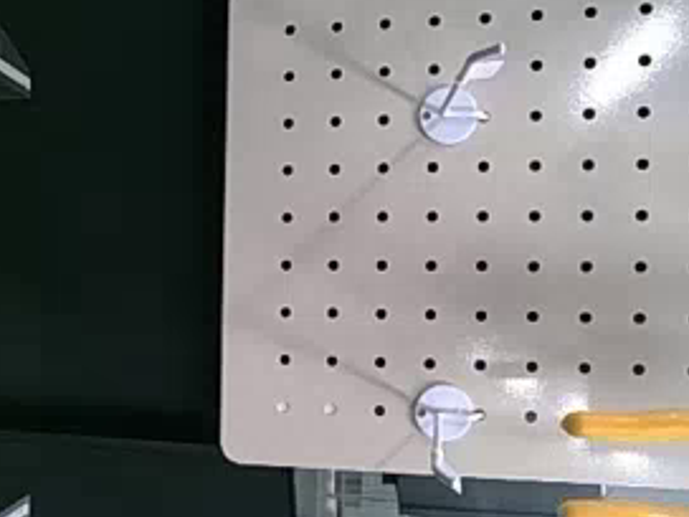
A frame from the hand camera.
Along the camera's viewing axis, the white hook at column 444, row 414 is 31.9cm out.
